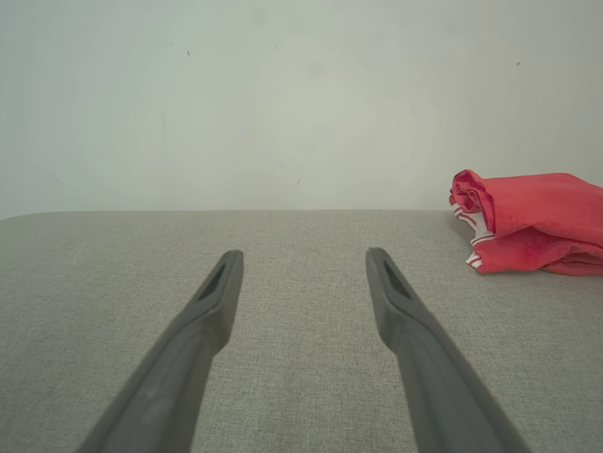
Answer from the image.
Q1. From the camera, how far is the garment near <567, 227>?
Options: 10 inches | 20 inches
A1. 10 inches

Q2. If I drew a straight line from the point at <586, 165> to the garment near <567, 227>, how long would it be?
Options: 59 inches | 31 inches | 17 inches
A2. 17 inches

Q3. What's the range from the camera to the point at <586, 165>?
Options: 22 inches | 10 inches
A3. 22 inches

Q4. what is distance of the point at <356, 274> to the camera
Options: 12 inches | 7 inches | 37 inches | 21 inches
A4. 12 inches

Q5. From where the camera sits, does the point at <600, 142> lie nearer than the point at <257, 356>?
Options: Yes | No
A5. No

